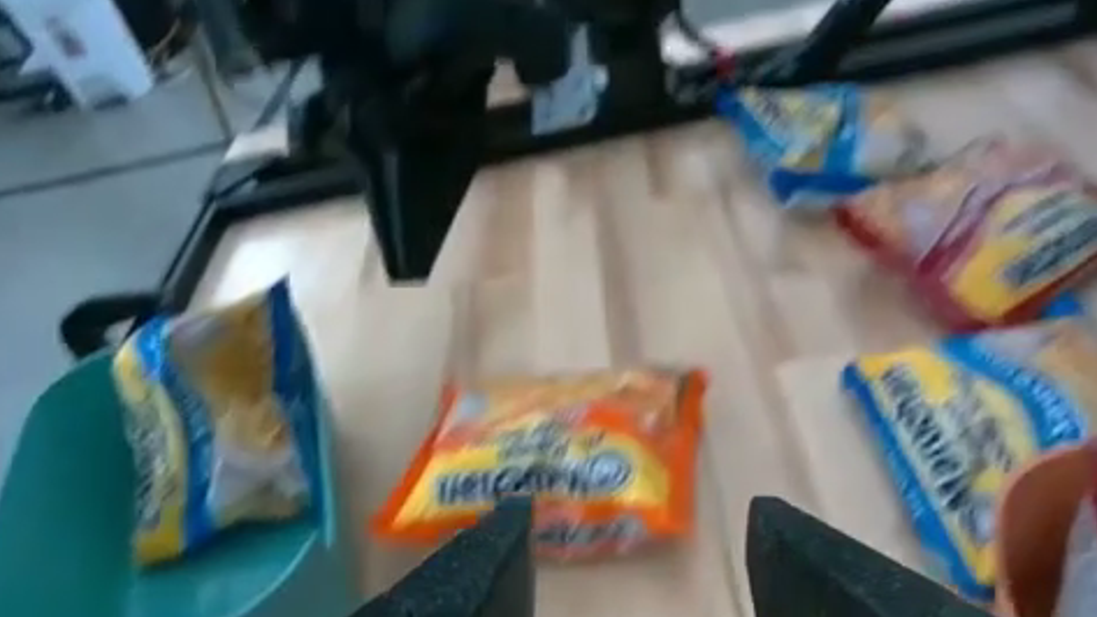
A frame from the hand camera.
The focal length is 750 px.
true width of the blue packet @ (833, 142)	11.1 centimetres
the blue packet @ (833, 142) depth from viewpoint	47.8 centimetres
